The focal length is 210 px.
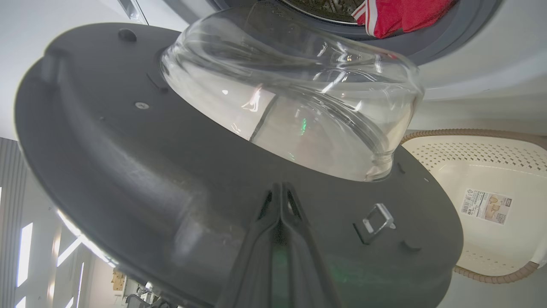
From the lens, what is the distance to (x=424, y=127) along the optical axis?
1.485 ft

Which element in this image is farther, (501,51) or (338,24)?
(338,24)

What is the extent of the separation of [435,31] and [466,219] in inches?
15.59

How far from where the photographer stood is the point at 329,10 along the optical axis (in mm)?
378

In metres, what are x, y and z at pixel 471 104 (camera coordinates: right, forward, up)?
(0.338, 0.343, 0.090)

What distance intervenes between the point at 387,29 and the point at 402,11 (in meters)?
0.034

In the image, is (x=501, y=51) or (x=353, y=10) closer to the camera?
(x=501, y=51)

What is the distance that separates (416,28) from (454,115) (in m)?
0.219

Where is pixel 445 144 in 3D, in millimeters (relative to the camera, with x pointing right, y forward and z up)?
(383, 455, 26)

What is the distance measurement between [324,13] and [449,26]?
0.230m

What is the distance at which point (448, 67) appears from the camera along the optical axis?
280 millimetres

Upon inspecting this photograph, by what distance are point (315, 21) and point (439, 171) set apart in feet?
1.457

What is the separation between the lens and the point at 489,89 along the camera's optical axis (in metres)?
0.277

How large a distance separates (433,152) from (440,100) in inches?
6.38

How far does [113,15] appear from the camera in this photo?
35.6cm

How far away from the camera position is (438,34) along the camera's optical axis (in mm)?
231

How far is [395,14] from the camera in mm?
280

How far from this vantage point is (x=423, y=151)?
0.483 meters

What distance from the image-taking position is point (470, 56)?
0.247 metres

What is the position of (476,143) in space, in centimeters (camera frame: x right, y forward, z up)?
(40.8, 40.3, 2.6)
